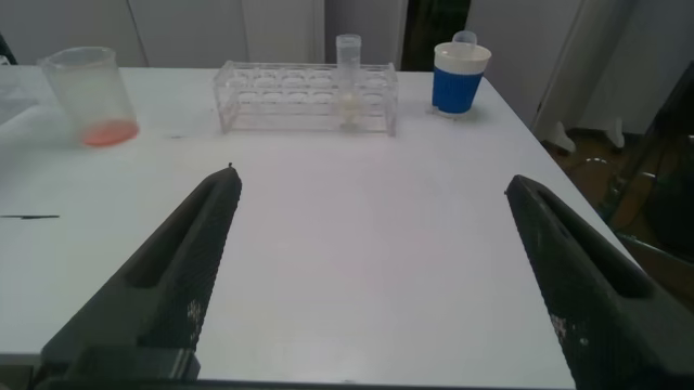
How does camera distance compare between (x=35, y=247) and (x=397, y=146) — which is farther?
(x=397, y=146)

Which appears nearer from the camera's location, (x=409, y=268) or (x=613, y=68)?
(x=409, y=268)

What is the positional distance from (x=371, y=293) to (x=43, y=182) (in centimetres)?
39.1

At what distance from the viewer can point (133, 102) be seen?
0.557 meters

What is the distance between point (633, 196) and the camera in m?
1.494

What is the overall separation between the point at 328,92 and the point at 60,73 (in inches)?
12.25

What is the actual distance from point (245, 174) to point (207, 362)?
8.62 inches

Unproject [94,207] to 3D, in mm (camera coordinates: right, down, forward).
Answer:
(-261, 9, 365)

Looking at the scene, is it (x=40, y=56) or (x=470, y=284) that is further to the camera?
(x=40, y=56)

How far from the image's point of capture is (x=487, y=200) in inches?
14.94

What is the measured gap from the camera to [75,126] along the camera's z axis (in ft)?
1.452

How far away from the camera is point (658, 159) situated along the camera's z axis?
1.416m

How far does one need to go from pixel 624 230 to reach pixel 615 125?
2.407ft

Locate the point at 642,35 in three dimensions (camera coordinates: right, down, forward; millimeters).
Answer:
(1333, -732, 1557)

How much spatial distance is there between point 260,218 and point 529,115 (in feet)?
5.250

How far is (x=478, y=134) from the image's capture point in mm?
489

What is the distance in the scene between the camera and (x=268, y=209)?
36.5 cm

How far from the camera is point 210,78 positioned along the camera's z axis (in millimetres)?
635

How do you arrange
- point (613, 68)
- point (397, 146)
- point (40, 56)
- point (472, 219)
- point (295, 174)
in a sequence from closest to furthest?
point (472, 219) → point (295, 174) → point (397, 146) → point (40, 56) → point (613, 68)

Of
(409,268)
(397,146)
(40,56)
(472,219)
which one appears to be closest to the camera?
(409,268)

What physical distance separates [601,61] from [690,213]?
0.802 m

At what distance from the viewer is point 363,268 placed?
1.017 ft

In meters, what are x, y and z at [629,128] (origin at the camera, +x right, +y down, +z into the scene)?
(1.478, -0.366, 1.805)
